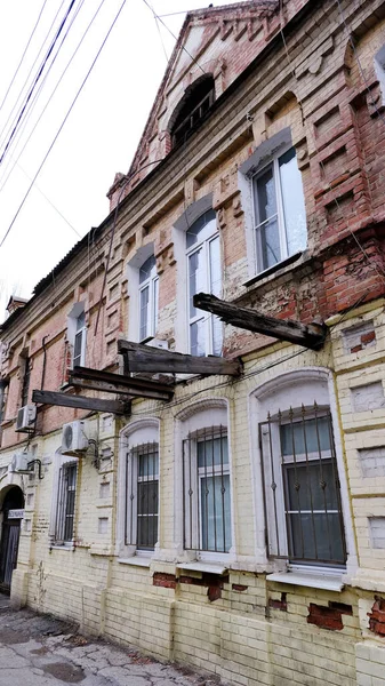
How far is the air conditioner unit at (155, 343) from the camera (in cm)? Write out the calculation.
Edges: (145, 343), (168, 348)
True span: about 34.1 cm
Apparent span = sqrt((168 - 145)^2 + (348 - 343)^2) = 24 px
Focal length: about 480 px
Depth = focal length * true span / apparent span = 480 * 34.1 / 24 = 682.0 cm
